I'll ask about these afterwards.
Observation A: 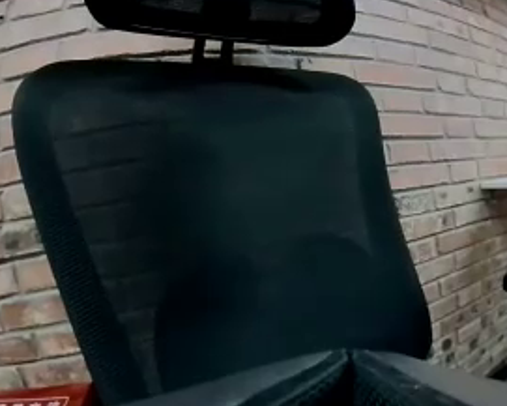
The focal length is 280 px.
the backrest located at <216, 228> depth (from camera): 34.5cm
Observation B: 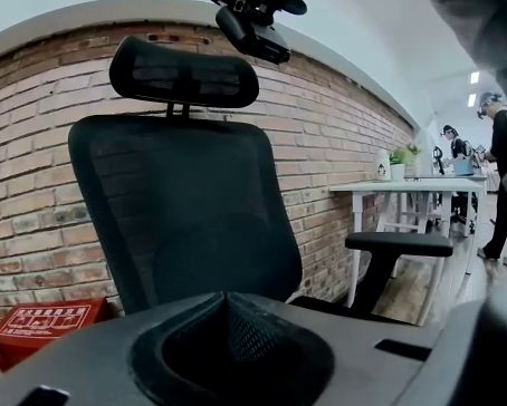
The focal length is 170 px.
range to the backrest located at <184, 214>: 32.5cm
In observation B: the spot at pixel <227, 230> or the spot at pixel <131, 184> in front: the spot at pixel <131, 184>
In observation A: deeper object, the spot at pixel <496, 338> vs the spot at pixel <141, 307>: the spot at pixel <496, 338>
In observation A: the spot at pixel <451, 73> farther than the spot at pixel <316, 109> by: 19.0cm
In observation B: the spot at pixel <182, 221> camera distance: 31.9cm
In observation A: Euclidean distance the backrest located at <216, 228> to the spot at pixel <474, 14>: 103.2cm
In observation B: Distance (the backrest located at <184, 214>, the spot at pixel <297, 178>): 54.2cm
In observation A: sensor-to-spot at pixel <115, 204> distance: 32.3cm
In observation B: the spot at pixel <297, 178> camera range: 73.3cm
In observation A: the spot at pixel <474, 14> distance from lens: 63.8cm
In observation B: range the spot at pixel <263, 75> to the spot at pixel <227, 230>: 68.1cm
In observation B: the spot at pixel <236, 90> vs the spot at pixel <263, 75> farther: the spot at pixel <263, 75>
